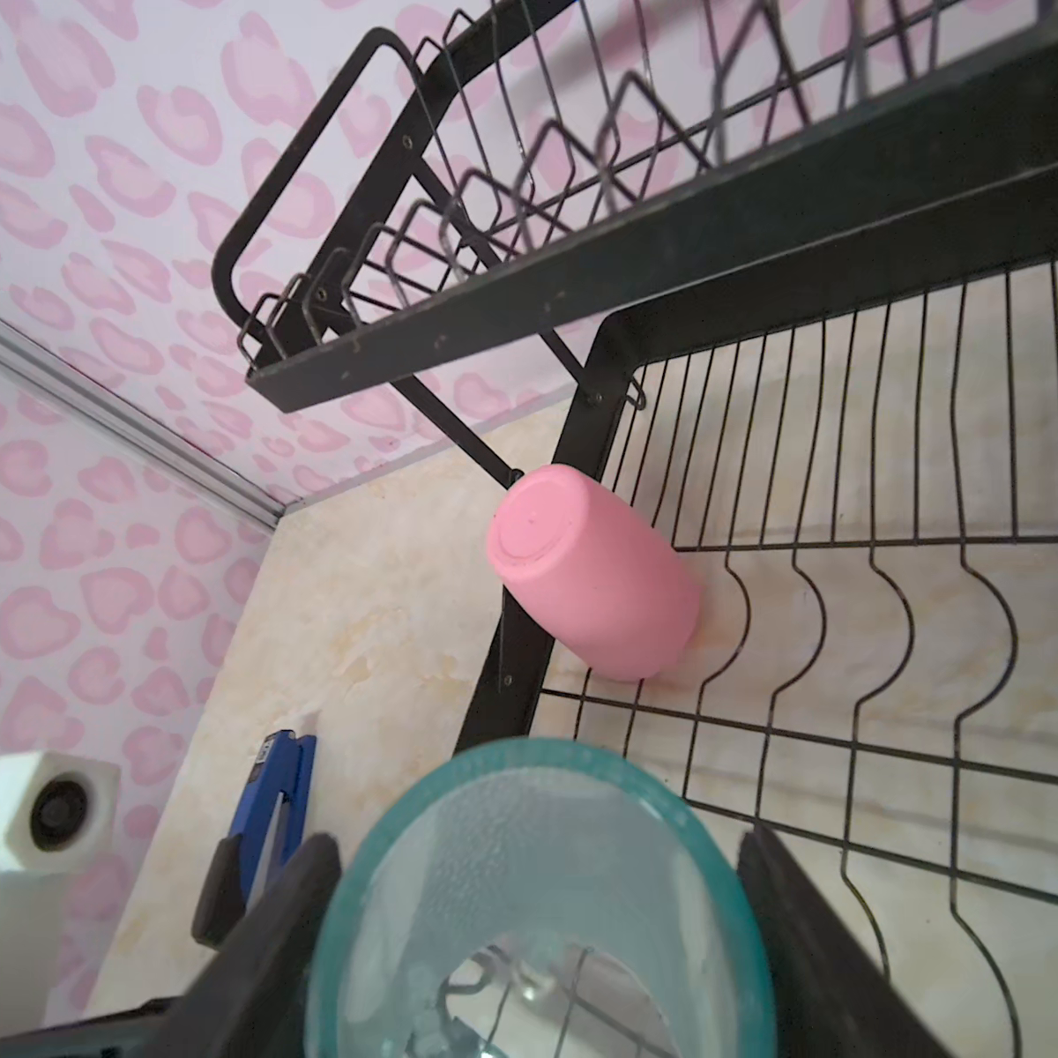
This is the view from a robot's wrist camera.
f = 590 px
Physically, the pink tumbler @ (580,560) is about 12 centimeters in length.
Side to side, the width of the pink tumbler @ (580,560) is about 7 centimeters.
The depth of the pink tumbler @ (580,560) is 26 centimeters.
